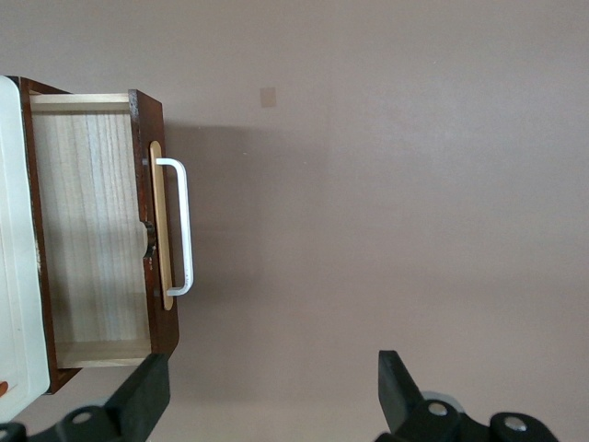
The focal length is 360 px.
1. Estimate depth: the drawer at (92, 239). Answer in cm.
The camera is separated from the drawer at (92, 239) by 44.2 cm.
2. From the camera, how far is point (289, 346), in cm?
In camera coordinates, point (289, 346) has a depth of 62.0 cm.
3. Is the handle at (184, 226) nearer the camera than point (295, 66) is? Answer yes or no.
Yes.
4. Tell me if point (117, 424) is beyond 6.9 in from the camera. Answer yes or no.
No.
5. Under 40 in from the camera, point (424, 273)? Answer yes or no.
Yes.
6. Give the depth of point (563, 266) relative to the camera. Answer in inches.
Point (563, 266) is at a depth of 23.3 in.
